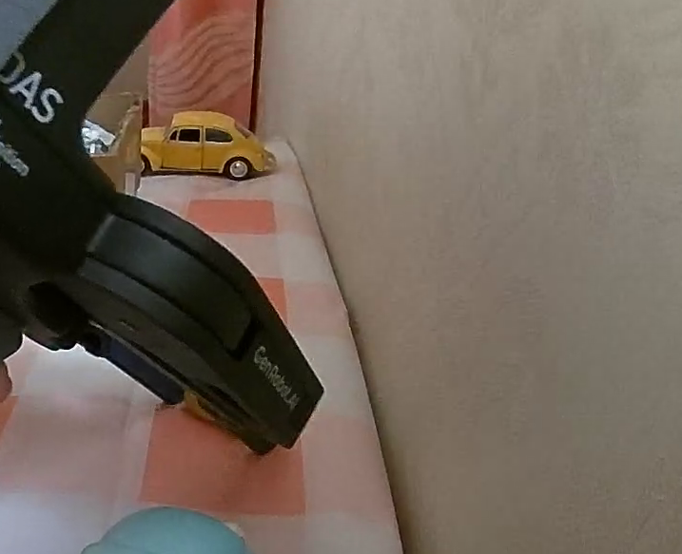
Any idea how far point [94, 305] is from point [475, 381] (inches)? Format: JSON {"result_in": 4.6}
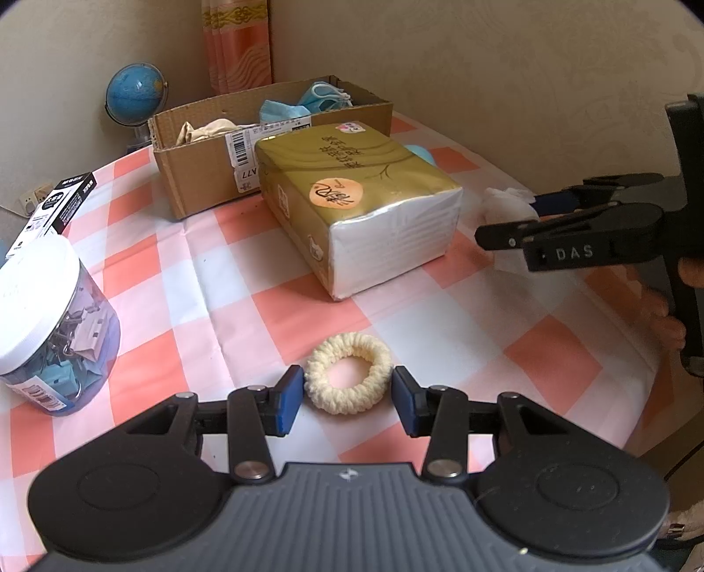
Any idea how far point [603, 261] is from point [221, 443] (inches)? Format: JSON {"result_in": 8.2}
